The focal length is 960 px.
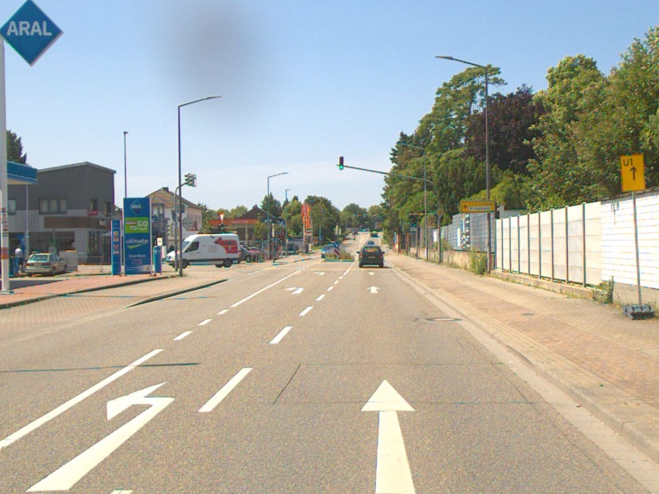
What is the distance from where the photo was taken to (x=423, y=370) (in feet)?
38.0

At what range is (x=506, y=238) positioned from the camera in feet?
124

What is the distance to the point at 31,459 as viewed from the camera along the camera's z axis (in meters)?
7.16

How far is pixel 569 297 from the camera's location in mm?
23456

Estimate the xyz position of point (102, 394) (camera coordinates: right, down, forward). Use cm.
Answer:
(-236, 147, 1019)

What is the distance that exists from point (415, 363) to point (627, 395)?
364 centimetres

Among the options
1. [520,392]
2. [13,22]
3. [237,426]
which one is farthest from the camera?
[13,22]

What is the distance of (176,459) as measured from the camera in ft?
22.6

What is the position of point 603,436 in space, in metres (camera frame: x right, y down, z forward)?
(2.21, 1.46, 7.65)

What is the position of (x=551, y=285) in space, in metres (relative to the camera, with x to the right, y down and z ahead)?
(6.43, 1.07, 27.54)

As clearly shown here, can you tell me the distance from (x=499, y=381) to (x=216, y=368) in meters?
3.60

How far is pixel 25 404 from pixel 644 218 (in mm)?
12930

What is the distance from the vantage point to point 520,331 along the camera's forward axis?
15665 millimetres

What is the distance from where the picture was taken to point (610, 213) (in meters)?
21.2

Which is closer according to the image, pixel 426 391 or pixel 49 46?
pixel 426 391

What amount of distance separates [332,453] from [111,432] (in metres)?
2.07

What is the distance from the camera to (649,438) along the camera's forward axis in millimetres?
7200

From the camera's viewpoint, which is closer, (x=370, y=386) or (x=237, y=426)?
(x=237, y=426)

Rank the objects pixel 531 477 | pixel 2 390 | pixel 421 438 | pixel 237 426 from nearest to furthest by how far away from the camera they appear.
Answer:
pixel 531 477, pixel 421 438, pixel 237 426, pixel 2 390

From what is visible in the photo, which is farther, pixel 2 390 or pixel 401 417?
pixel 2 390

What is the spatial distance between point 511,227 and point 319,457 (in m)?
30.3

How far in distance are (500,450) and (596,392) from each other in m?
2.52

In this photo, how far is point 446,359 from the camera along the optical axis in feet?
41.6
